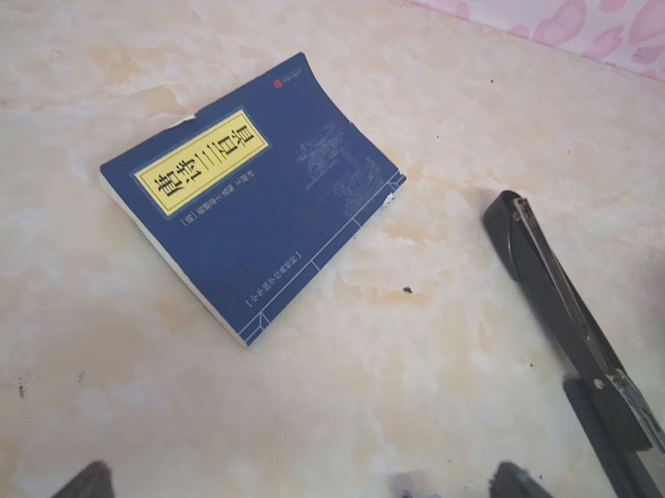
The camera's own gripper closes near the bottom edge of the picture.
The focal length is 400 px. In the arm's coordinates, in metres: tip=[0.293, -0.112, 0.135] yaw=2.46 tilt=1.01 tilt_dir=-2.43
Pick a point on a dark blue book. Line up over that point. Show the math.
Dark blue book: at (251, 190)
Going straight down, the gripper lands at: (224, 496)
Offset right in the picture: about 0.002 m
Offset up in the picture: about 0.168 m
Picture right, in the arm's axes = (cos(yaw), sin(yaw)) = (cos(2.46), sin(2.46)) = (-0.777, 0.630)
Picture up, in the arm's axes = (-sin(yaw), cos(yaw)) = (-0.630, -0.777)
Move = offset right * picture right + offset up * picture up = 0.002 * (-0.777, 0.630) + 0.168 * (-0.630, -0.777) = (-0.107, -0.129) m
Goal = tip + move = (0.293, -0.112) + (-0.107, -0.129) = (0.186, -0.241) m
Distance to move = sqrt((-0.107)^2 + (-0.129)^2) = 0.168 m
Lined up already (within 0.02 m)? 0.168 >= 0.02, so no
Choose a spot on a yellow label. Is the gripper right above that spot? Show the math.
Yellow label: at (196, 165)
Going straight down, the gripper lands at: (224, 496)
Offset right in the picture: about -0.035 m
Offset up in the picture: about 0.174 m
Picture right, in the arm's axes = (cos(yaw), sin(yaw)) = (cos(2.46), sin(2.46)) = (-0.777, 0.630)
Picture up, in the arm's axes = (-sin(yaw), cos(yaw)) = (-0.630, -0.777)
Move = offset right * picture right + offset up * picture up = -0.035 * (-0.777, 0.630) + 0.174 * (-0.630, -0.777) = (-0.082, -0.157) m
Goal = tip + move = (0.293, -0.112) + (-0.082, -0.157) = (0.211, -0.269) m
Distance to move = sqrt((-0.082)^2 + (-0.157)^2) = 0.177 m
Lined up (within 0.02 m)? 0.177 >= 0.02, so no
